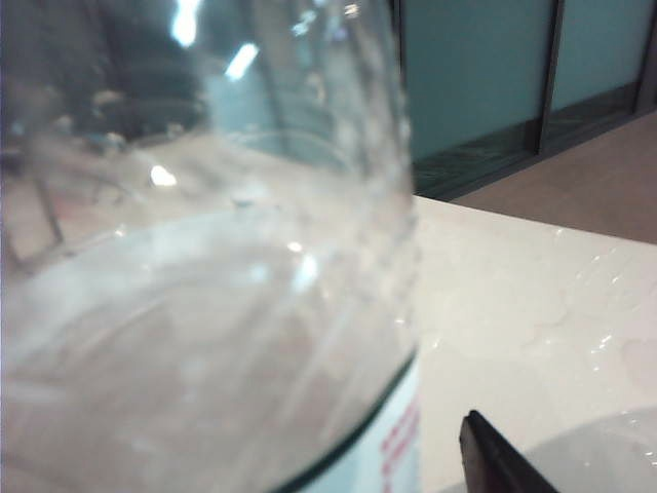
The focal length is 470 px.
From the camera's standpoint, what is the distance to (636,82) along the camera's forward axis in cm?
320.7

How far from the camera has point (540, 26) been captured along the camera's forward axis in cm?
250.4

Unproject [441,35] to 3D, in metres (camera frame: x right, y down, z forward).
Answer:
(0.483, -0.941, 2.106)

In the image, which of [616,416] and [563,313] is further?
[563,313]

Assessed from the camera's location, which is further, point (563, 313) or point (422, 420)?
point (563, 313)

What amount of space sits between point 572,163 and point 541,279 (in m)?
2.62

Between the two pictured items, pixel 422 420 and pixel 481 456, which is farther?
pixel 422 420

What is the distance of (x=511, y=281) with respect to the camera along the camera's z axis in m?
0.29

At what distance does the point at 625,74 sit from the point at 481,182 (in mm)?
1650

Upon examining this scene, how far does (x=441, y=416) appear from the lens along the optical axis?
0.678 feet

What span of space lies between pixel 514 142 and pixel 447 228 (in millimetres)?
2652

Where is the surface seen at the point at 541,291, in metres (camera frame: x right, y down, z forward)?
(0.122, 0.027, 0.277)

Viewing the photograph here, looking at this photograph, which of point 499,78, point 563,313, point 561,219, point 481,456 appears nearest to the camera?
point 481,456

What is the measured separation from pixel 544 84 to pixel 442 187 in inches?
38.02

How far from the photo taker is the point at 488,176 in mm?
2473

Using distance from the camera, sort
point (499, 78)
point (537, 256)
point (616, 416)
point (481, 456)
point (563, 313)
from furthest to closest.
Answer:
point (499, 78) → point (537, 256) → point (563, 313) → point (616, 416) → point (481, 456)

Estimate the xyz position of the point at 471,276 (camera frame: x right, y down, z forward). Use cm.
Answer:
(8.7, 2.0, 29.7)

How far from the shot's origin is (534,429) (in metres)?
0.20

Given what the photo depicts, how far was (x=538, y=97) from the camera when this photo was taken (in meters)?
2.73

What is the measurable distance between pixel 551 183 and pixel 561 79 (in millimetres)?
818

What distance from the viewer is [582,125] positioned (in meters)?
3.04

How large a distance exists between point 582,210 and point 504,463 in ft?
7.62

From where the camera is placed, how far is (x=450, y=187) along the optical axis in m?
2.39
